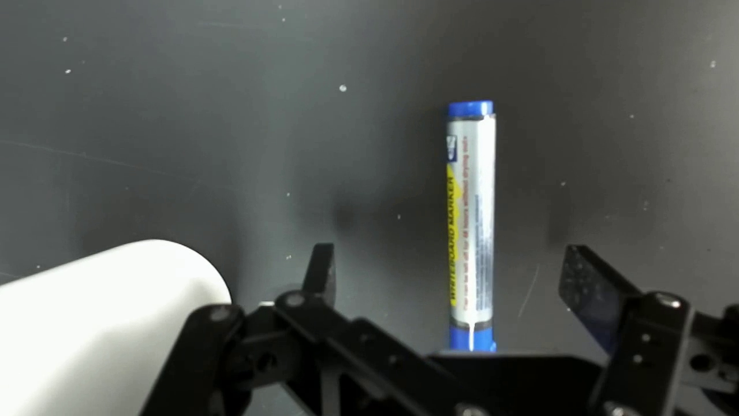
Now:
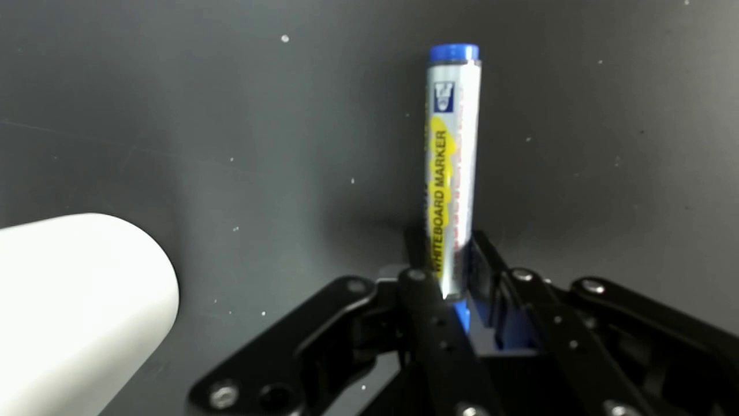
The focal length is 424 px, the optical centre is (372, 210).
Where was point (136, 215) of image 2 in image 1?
[195, 239]
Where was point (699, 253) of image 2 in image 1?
[719, 291]
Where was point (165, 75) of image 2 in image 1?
[231, 118]
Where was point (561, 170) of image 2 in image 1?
[591, 211]
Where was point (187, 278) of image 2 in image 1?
[241, 300]
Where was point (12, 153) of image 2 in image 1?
[88, 183]
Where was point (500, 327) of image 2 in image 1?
on the gripper
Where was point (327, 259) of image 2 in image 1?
[371, 286]
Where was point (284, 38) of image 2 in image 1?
[341, 89]
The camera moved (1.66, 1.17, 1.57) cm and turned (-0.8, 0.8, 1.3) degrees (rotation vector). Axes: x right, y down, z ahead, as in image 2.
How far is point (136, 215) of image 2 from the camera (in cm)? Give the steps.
In image 1: (195, 239)
Lens distortion: small
Without the rotation = (195, 239) rotated by (0.8, -0.8, -1.3) degrees = (189, 237)
Disparity in x = 189 - 136 = 53 px
Pixels from centre = 189 - 372 = -183 px
Depth = (focal length * move right - pixels from centre * move ahead) / disparity = (424 * 1.66 - (-183) * 1.57) / 53 = (703.84 - (-287.31)) / 53 = 991.15 / 53 = 18.7 cm
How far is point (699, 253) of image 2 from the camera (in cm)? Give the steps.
In image 1: (719, 291)
Lens distortion: small
Without the rotation = (719, 291) rotated by (0.8, -0.8, -1.3) degrees = (710, 276)
Disparity in y = 276 - 253 = 23 px
Pixels from centre = 276 - 210 = 66 px
Depth = (focal length * move down - pixels from centre * move ahead) / disparity = (424 * 1.17 - 66 * 1.57) / 23 = (496.08 - 103.62) / 23 = 392.46 / 23 = 17.1 cm
